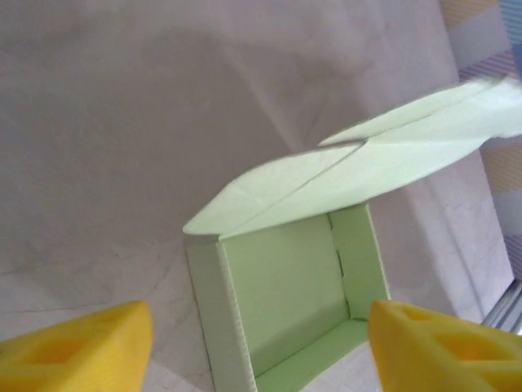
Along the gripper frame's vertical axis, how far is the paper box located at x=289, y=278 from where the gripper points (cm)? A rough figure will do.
10 centimeters down

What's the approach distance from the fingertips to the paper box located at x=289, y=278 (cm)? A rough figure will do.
About 13 centimeters

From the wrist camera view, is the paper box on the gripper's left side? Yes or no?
No

